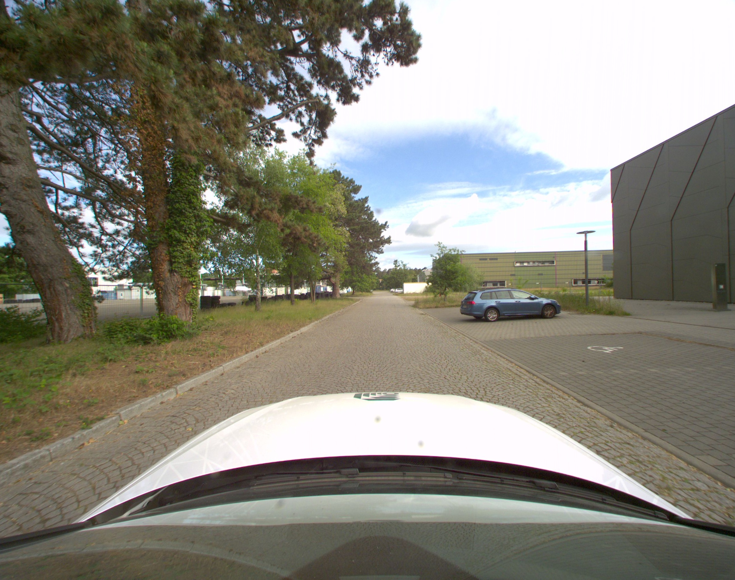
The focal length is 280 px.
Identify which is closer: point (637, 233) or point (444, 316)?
point (444, 316)

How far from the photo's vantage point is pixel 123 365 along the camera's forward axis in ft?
16.5

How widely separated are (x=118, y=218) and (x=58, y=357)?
733 cm

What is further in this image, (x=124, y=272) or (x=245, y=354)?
(x=124, y=272)

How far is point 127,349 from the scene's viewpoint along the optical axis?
595cm

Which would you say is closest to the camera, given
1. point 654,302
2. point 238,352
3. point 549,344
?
point 238,352

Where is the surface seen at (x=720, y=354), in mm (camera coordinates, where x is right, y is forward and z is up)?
(7242, 5723, -1368)

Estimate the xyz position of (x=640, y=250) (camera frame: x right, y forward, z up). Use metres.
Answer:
(18.49, 18.95, 2.60)

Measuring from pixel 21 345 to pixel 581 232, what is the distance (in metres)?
21.8

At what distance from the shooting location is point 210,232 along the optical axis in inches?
301

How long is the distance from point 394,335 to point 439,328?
2.75m

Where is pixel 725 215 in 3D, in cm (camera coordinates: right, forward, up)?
(1821, 1418, 369)

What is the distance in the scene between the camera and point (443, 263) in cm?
2361

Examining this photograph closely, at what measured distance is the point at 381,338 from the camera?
334 inches

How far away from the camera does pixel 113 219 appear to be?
33.1 feet

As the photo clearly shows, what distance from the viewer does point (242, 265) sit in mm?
16740

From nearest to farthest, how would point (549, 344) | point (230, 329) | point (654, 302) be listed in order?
1. point (549, 344)
2. point (230, 329)
3. point (654, 302)

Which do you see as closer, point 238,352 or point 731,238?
point 238,352

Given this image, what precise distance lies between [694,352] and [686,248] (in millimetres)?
15545

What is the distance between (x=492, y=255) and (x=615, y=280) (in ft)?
183

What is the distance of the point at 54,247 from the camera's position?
6.48 meters

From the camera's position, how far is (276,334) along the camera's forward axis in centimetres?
909

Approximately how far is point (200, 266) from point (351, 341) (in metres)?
4.69
